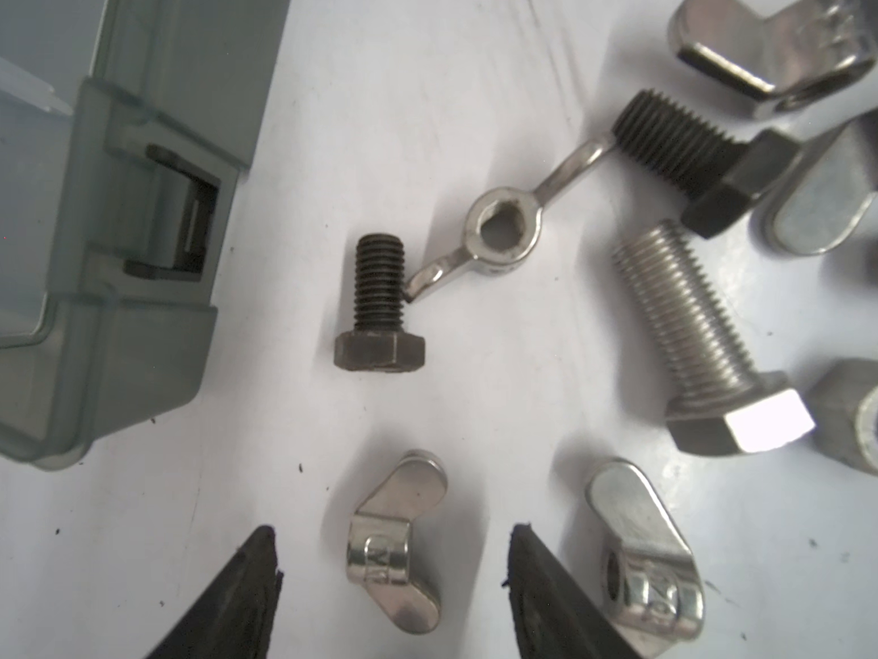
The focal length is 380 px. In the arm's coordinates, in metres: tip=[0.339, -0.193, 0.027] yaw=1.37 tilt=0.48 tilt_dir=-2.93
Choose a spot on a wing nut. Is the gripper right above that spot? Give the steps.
Wing nut: at (397, 567)
Where the gripper would land: (398, 529)
Gap right in the picture ≈ 0.000 m
Gap up in the picture ≈ -0.009 m
Picture right, in the arm's axes = (cos(yaw), sin(yaw)) = (cos(1.37), sin(1.37)) = (0.199, 0.980)
Picture up, in the arm's axes = (-sin(yaw), cos(yaw)) = (-0.980, 0.199)
Move = gap right * picture right + gap up * picture up = 0.000 * (0.199, 0.980) + (-0.009) * (-0.980, 0.199) = (0.009, -0.002) m
Goal = tip + move = (0.339, -0.193) + (0.009, -0.002) = (0.348, -0.195) m
Length of the move = sqrt(0.009^2 + (-0.002)^2) = 0.009 m
Lined up (within 0.02 m)? 0.009 < 0.02, so yes
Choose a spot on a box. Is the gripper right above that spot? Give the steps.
Box: at (137, 354)
Where the gripper would land: (398, 529)
Gap right in the picture ≈ -0.056 m
Gap up in the picture ≈ 0.046 m
Picture right, in the arm's axes = (cos(yaw), sin(yaw)) = (cos(1.37), sin(1.37)) = (0.199, 0.980)
Picture up, in the arm's axes = (-sin(yaw), cos(yaw)) = (-0.980, 0.199)
Move = gap right * picture right + gap up * picture up = -0.056 * (0.199, 0.980) + 0.046 * (-0.980, 0.199) = (-0.056, -0.046) m
Goal = tip + move = (0.339, -0.193) + (-0.056, -0.046) = (0.283, -0.239) m
Length of the move = sqrt((-0.056)^2 + (-0.046)^2) = 0.072 m
Lined up (within 0.02 m)? 0.072 >= 0.02, so no
